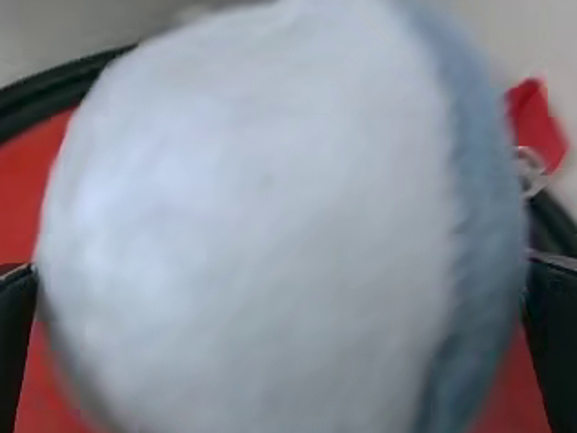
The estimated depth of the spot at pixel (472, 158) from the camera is 0.088 metres.
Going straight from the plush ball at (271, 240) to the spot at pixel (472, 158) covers 0.027 metres.
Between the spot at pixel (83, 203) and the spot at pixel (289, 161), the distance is 0.027 metres.
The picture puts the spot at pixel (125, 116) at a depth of 0.089 metres.
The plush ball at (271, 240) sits 0.079 metres from the camera.
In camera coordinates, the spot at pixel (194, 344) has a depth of 0.080 metres.
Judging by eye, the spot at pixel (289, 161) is 0.081 metres from the camera.
